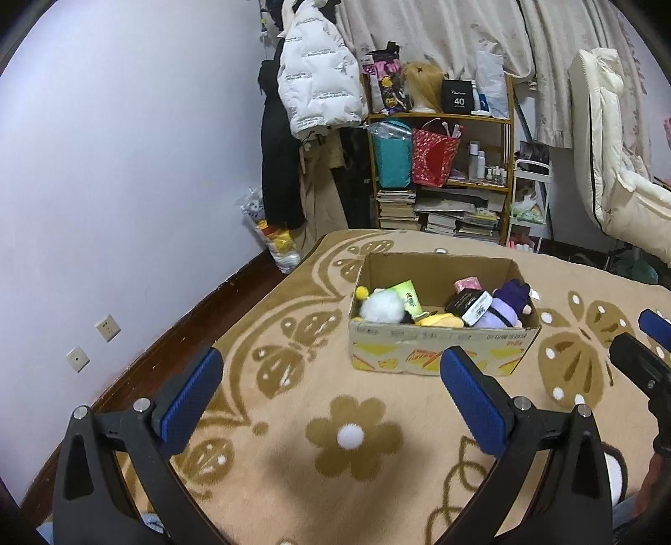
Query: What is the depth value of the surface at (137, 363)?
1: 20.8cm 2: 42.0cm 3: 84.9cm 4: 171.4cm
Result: 3
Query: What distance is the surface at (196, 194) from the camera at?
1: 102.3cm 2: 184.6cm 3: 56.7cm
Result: 1
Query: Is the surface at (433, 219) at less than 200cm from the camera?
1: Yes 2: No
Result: 1
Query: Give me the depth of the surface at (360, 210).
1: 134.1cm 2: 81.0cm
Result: 1
